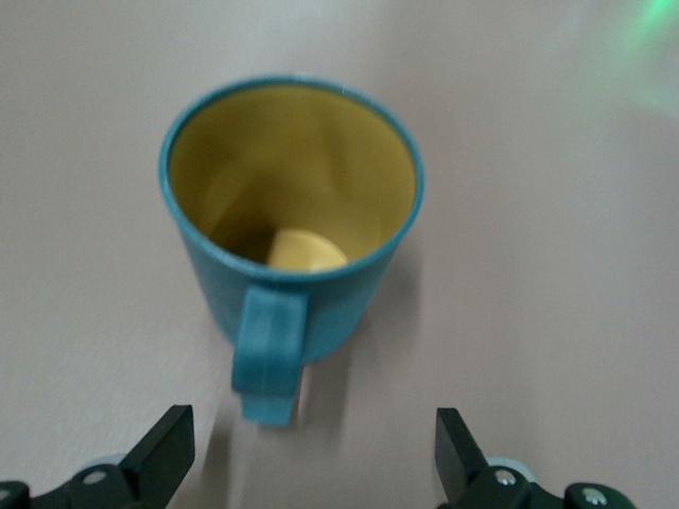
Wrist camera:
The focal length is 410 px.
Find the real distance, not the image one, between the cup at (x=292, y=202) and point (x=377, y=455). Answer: Approx. 12.2 centimeters.
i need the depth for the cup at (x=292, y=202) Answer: Approx. 20.4 centimeters.
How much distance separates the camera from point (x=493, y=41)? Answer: Approx. 35.7 centimeters.
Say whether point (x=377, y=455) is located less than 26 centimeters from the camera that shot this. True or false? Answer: True.
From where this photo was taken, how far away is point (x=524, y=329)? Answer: Approx. 21.5 centimeters.
